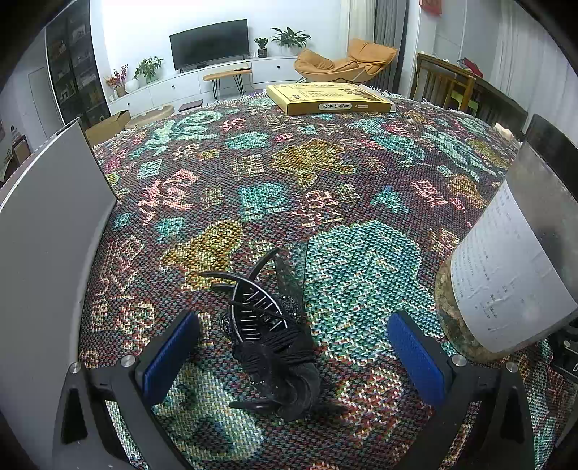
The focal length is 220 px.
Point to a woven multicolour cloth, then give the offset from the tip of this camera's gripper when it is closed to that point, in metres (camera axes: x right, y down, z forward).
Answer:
[325, 174], offset (0.028, -0.097, 0.046)

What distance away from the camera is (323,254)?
12.8cm

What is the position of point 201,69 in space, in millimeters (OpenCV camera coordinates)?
(-943, -1868, 1612)

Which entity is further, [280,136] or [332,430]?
[280,136]

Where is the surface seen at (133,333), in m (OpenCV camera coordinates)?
(-0.090, 0.048, 0.096)

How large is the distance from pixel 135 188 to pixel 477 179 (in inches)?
15.28

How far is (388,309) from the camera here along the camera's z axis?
0.351 ft

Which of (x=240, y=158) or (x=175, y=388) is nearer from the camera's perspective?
(x=175, y=388)

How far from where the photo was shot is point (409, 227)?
14.2 cm

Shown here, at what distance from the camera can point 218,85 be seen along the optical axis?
5.742 ft

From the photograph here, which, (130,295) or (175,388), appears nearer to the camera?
(175,388)

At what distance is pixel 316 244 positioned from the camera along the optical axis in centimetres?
13.2

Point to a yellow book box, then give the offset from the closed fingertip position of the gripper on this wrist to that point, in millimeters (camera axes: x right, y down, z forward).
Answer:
(331, 98), offset (57, -251, 135)

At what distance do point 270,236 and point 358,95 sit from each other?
31.0 centimetres

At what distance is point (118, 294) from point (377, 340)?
0.511 ft

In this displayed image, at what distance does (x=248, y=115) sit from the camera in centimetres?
26.7

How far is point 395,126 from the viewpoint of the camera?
0.259 metres

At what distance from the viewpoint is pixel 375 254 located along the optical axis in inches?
5.02

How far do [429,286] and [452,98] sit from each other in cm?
218.5
